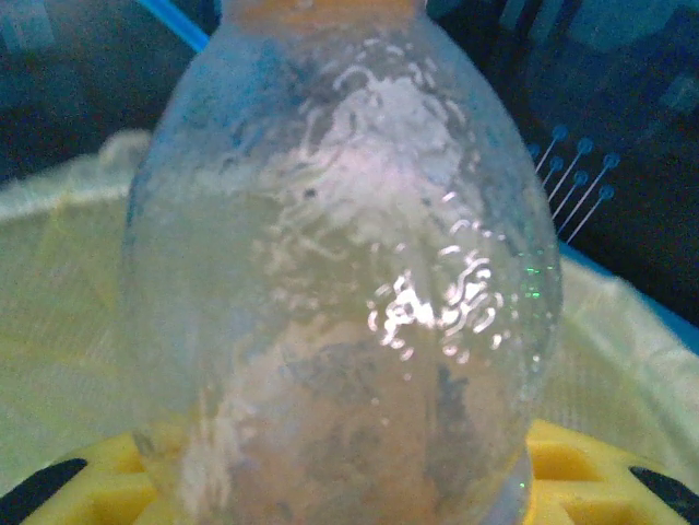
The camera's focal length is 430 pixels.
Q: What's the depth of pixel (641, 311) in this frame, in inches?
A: About 4.7 inches from the camera.
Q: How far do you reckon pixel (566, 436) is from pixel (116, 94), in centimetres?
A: It's about 45.5 centimetres.
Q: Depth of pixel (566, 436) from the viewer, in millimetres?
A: Roughly 69 millimetres from the viewpoint.
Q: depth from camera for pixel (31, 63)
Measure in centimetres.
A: Pixel (31, 63) sits about 33.4 centimetres away.
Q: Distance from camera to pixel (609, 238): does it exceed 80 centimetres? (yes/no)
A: No.
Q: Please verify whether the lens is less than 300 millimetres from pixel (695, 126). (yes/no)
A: No.
